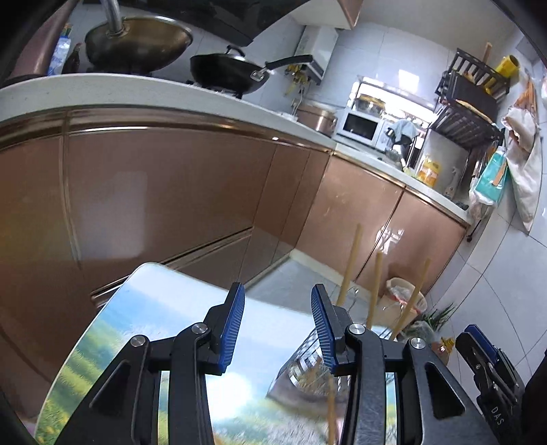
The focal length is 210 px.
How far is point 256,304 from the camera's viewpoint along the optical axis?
39.2cm

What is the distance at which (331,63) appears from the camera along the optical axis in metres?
1.309

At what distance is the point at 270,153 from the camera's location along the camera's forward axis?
60.1cm

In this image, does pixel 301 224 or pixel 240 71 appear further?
pixel 301 224

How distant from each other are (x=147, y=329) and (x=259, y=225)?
0.572m

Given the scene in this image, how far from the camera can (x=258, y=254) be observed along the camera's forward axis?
91.3cm

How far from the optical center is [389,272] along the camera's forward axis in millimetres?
1095

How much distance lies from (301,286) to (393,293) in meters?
0.527

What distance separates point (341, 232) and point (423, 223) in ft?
1.593

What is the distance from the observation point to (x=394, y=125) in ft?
3.544

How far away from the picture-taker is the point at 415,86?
3.602 ft

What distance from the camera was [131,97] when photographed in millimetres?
195

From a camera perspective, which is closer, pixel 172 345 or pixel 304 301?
pixel 172 345

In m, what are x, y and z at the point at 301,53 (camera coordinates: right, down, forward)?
(0.161, -1.258, 1.067)

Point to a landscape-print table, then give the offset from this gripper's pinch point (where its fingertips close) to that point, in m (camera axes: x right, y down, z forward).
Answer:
[112,342], offset (-0.242, 0.126, 0.075)

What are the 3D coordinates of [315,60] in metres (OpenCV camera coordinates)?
(0.268, -1.241, 1.116)

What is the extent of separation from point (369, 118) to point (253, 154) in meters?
1.296

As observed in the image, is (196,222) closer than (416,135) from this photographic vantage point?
Yes
